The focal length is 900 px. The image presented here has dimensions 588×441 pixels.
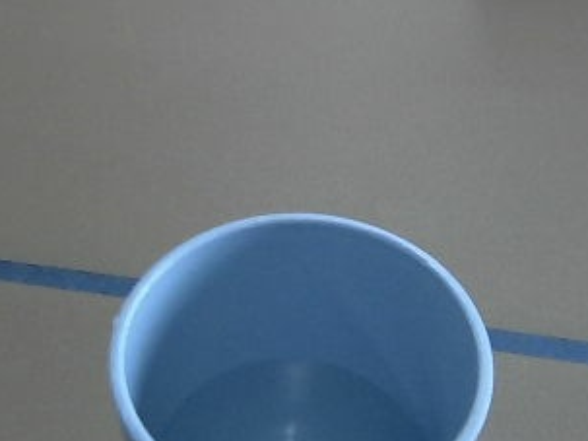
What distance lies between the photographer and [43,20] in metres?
0.47

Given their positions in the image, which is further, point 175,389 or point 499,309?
point 499,309

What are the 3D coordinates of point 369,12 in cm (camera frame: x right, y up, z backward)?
(4.1, 11.4, -48.9)

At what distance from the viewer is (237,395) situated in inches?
9.81

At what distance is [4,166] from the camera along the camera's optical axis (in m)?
0.38

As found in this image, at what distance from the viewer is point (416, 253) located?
20.5cm

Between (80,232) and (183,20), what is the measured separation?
0.17 metres

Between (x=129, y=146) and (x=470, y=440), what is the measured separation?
261 mm

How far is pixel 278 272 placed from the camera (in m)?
0.22

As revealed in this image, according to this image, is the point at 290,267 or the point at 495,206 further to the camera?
the point at 495,206

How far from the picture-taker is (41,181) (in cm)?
37.8

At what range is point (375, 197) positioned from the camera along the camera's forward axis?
1.245 feet

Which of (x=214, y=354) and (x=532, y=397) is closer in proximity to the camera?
(x=214, y=354)

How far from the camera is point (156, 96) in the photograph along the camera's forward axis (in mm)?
426

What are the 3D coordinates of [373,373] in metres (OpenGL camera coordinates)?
(0.021, -0.040, -0.239)

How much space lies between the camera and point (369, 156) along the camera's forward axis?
39.9 cm

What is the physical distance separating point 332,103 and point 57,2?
0.17 metres

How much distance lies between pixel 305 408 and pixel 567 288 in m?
0.14

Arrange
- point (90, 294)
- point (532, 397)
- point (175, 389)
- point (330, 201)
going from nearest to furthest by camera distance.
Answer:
point (175, 389) → point (532, 397) → point (90, 294) → point (330, 201)

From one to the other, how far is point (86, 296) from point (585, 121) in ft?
0.81

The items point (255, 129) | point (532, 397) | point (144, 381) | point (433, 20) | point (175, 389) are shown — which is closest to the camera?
point (144, 381)

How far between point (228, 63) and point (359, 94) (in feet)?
0.23

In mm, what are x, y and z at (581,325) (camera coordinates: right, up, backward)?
(105, -38, -332)
